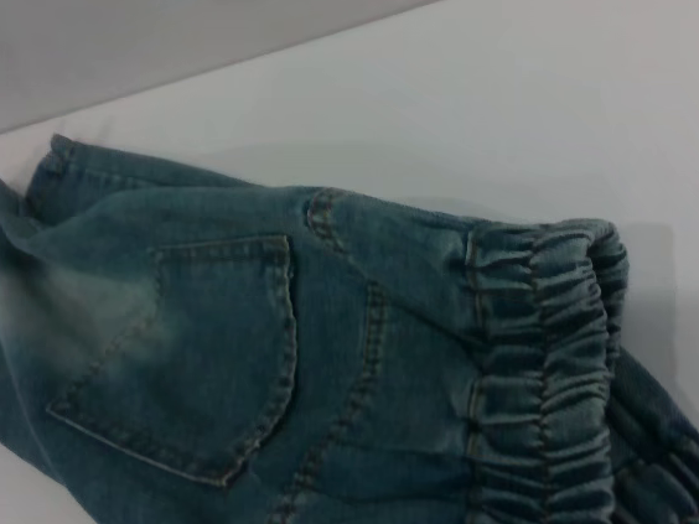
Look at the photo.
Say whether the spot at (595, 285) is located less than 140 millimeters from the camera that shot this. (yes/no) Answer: no
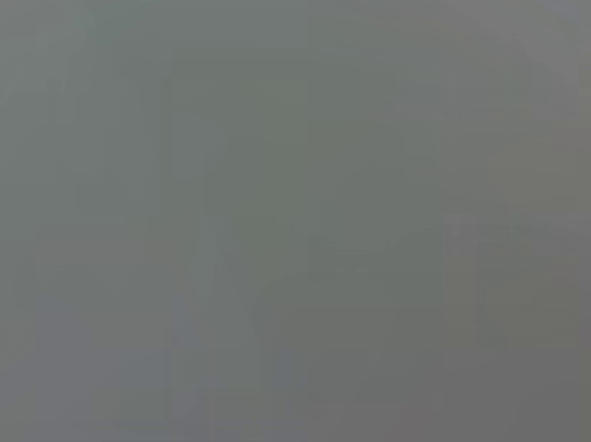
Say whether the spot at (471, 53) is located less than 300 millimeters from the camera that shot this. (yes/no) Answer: no
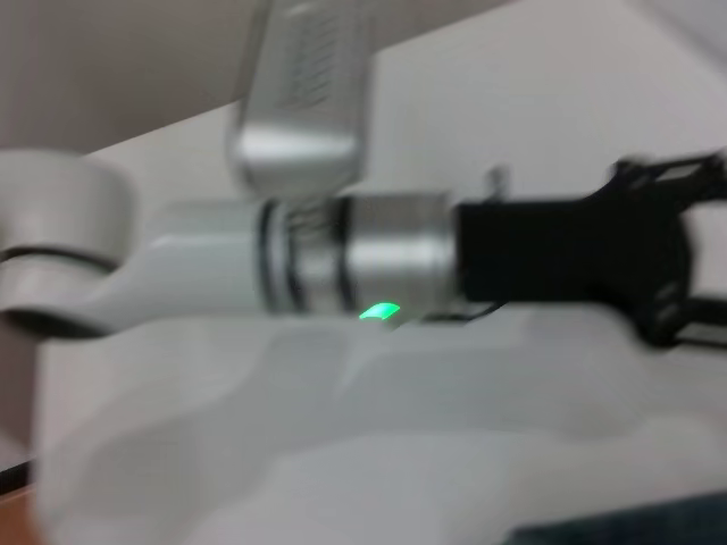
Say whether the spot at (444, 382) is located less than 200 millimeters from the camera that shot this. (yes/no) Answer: no
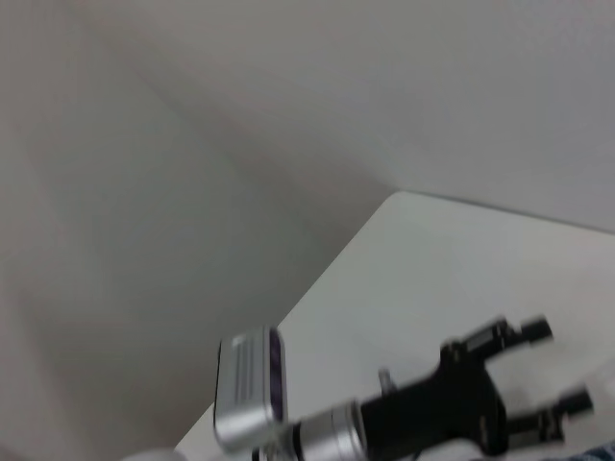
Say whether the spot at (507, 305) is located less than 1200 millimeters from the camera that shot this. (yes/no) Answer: yes
